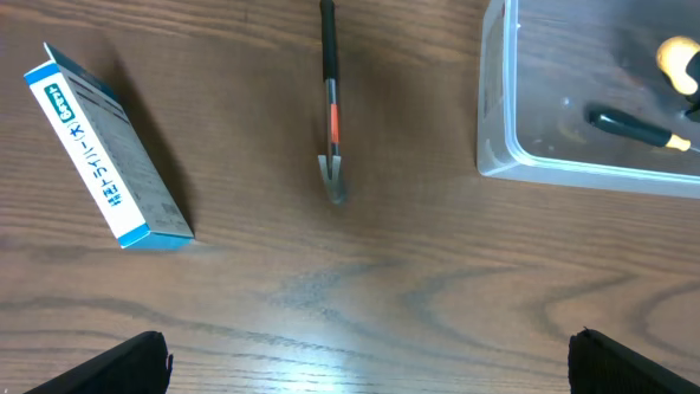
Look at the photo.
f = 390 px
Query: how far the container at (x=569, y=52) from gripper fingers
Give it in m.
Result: Around 0.384 m.
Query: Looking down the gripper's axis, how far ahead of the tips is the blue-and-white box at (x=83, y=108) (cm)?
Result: Around 18.5 cm.
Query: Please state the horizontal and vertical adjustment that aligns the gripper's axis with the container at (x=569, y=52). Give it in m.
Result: Right 0.183 m, then up 0.050 m.
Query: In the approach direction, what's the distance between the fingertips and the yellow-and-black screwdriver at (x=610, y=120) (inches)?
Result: Around 11.3 in.
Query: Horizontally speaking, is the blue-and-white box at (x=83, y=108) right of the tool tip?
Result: No.
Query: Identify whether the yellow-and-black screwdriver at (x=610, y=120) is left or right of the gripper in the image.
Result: Right.
